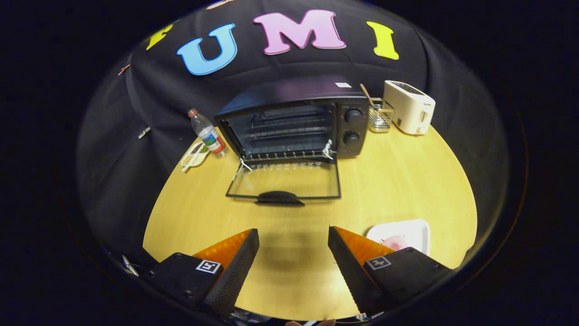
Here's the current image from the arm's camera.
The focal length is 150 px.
Input: Can you tell if the spot at (x=294, y=213) is closer to the camera than the spot at (x=330, y=261)? (Y/N)
Output: N
Input: How far from the camera would you say the spot at (x=219, y=248) is? Roughly is fine. Spell it out.
Output: Nine centimetres
Input: Find the distance between the spot at (x=364, y=222) and the camera. Roughly is fine. Spell it out.
Output: Twenty-six centimetres
Input: Tell me how far into the scene the spot at (x=183, y=116) sits, measured from the camera. Roughly is fine. Spell it out.
Output: Sixty-two centimetres
